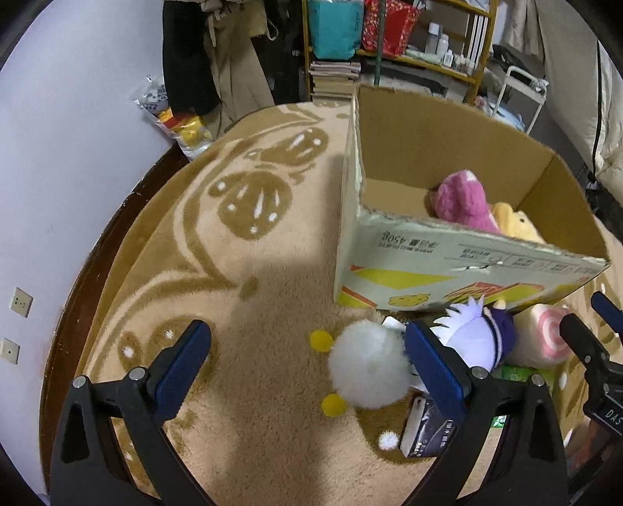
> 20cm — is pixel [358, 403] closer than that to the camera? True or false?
True
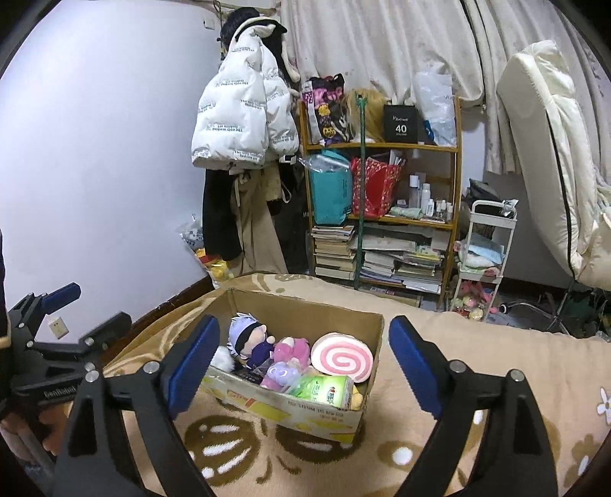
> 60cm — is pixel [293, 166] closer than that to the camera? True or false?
False
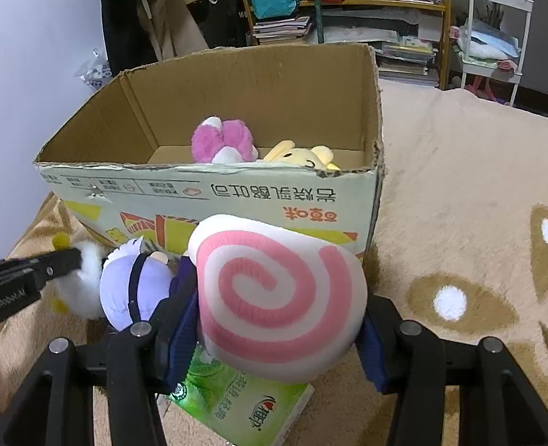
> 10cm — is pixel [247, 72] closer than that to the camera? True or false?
False
